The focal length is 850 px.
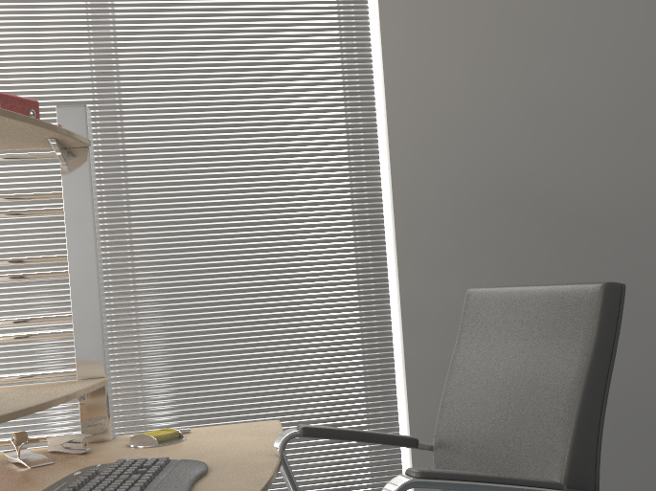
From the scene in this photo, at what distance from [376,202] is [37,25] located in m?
1.34

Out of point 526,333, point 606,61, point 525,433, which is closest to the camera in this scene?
point 525,433

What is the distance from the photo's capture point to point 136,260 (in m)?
3.05

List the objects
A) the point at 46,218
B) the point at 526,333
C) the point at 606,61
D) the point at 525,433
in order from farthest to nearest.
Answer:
1. the point at 606,61
2. the point at 46,218
3. the point at 526,333
4. the point at 525,433

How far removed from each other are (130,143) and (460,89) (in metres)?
1.21

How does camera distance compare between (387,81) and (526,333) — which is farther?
(387,81)

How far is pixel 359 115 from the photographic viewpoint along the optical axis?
3.18 metres

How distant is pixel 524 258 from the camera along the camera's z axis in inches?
124

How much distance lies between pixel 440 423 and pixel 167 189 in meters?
1.60

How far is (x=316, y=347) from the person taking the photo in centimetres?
312

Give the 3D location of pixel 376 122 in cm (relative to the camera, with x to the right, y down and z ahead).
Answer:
(18, -46, 319)

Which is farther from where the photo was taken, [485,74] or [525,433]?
[485,74]

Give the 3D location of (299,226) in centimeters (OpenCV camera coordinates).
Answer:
(-10, -7, 313)

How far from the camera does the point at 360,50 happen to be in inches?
126

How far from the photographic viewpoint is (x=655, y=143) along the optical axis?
3248mm

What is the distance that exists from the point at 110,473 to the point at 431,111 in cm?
197

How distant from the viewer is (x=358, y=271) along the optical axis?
315 centimetres

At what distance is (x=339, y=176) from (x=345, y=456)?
1034 mm

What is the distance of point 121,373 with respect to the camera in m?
3.03

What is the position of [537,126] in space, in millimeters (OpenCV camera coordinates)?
(792, -448, 3193)

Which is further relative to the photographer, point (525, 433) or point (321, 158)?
point (321, 158)

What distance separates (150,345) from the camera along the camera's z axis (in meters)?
3.05

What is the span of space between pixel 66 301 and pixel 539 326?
1.94 meters
